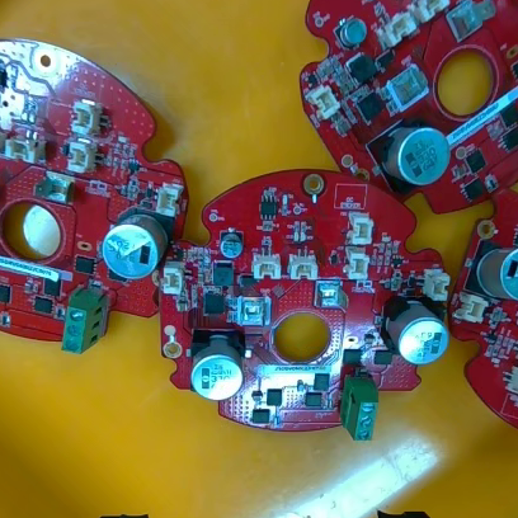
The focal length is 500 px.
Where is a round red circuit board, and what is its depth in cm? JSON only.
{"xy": [326, 243], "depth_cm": 15.5}
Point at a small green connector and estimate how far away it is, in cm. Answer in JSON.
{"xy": [88, 315], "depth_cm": 15.2}
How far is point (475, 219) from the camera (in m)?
0.169
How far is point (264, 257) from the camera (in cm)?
15.3
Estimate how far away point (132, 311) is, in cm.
16.5
